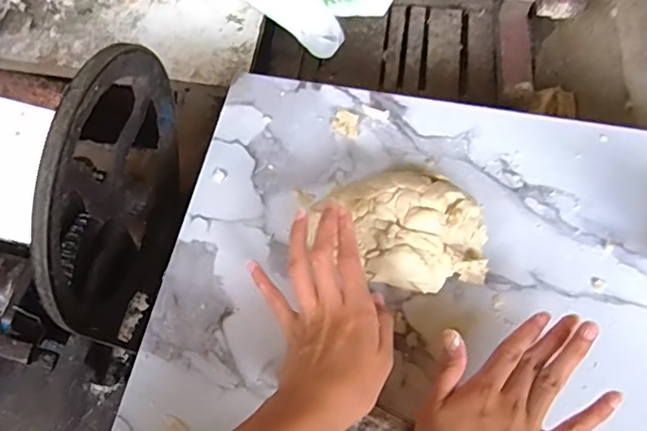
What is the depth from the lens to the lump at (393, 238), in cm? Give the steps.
Edge pixels: (311, 210), (481, 210)
Actual size parallel to the image plane ~ 13.8 cm
Size in the image = 481 - 311 = 170 px
Focal length ~ 550 px
Depth = focal length * actual size / size in the image = 550 * 13.8 / 170 = 44.6 cm
